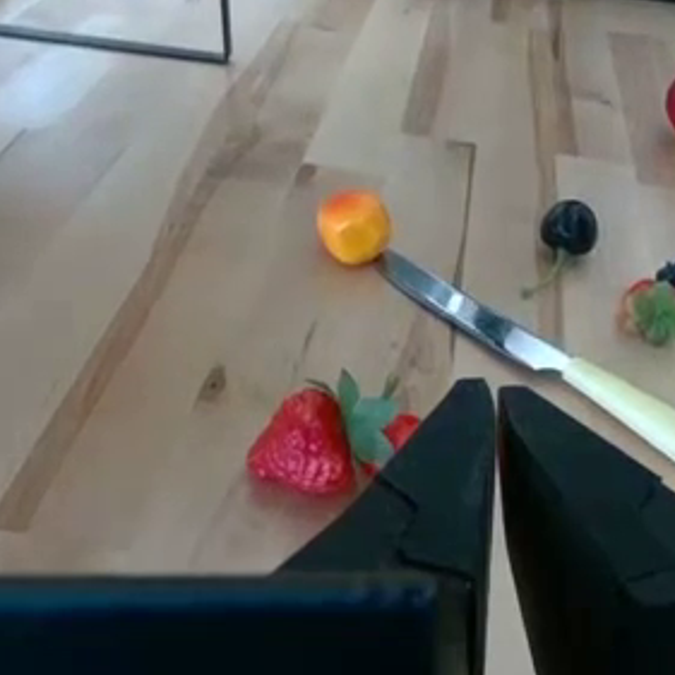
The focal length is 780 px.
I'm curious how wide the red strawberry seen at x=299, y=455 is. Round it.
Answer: 3 cm
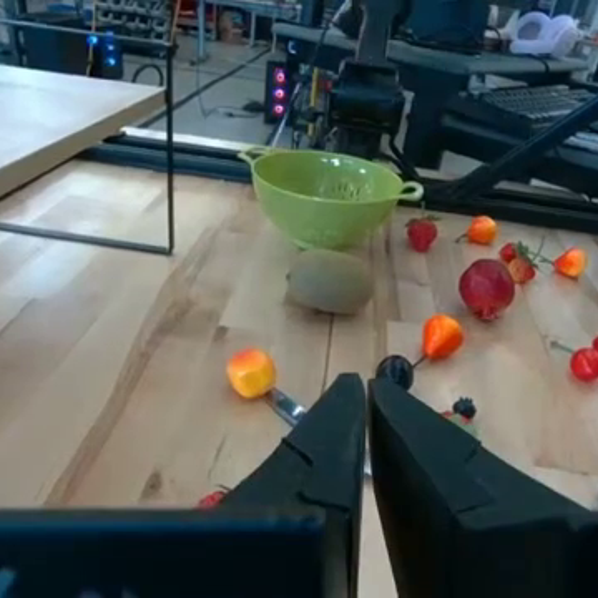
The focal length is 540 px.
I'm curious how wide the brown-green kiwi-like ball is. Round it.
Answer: 7 cm
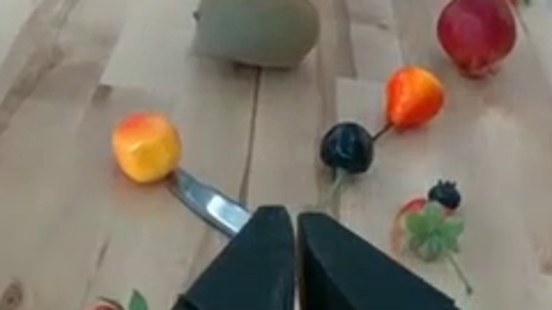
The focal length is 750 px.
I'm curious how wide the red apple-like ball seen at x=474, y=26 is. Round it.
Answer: 5 cm
